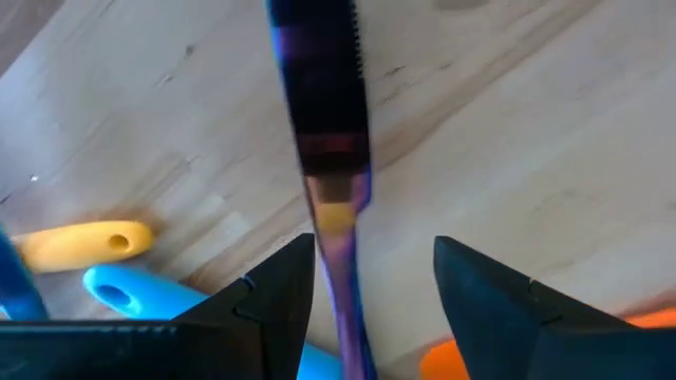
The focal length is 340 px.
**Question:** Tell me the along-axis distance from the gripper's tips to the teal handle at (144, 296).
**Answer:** 0.8 centimeters

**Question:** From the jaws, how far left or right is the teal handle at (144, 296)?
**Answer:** Left by 8.2 centimeters

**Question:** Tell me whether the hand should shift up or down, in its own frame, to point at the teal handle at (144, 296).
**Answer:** Down

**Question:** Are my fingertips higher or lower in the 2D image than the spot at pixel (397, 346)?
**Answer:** Higher

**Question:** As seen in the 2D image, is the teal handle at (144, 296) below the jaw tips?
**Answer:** Yes

